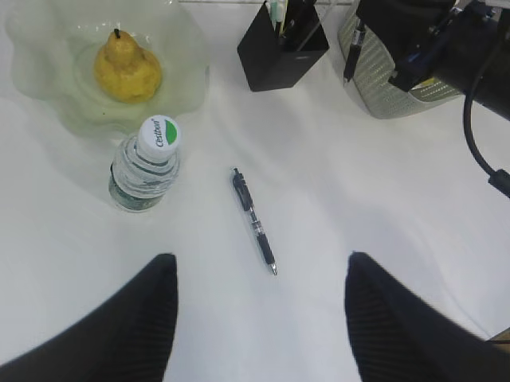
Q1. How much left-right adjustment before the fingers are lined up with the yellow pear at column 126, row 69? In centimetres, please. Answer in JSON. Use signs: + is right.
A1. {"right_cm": -14.8}

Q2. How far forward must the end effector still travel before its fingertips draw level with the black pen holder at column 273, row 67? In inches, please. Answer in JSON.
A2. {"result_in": 16.8}

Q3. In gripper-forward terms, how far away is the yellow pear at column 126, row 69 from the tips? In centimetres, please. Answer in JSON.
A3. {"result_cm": 34.7}

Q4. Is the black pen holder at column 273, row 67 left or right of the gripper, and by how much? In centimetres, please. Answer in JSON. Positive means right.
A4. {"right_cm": 1.8}

